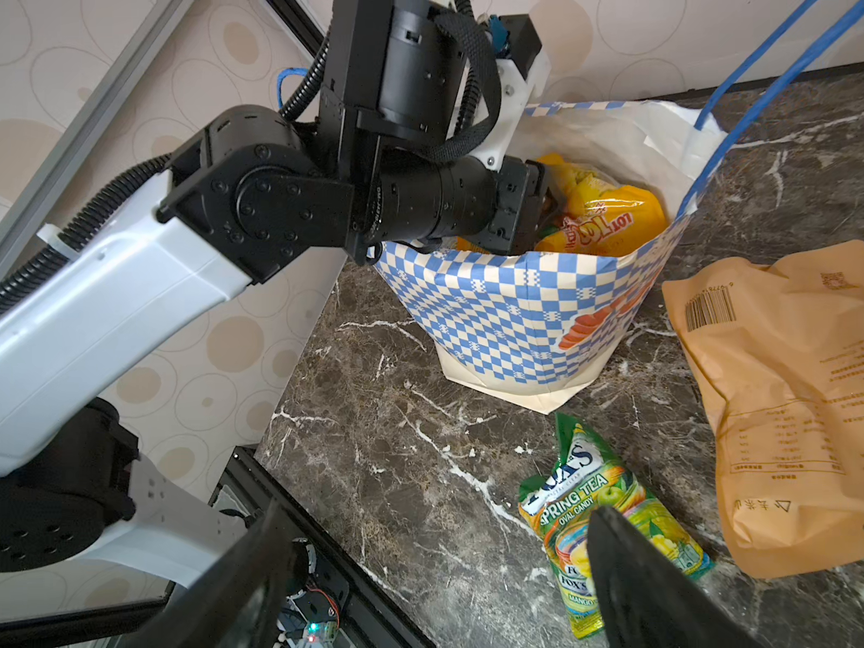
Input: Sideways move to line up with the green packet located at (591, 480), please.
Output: right by 0.135 m
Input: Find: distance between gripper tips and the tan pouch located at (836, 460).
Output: 0.321 m
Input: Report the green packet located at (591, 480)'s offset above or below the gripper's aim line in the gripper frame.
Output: down by 0.176 m
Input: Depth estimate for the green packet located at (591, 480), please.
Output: 0.321 m
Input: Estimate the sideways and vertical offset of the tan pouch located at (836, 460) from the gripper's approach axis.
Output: right by 0.277 m and down by 0.108 m
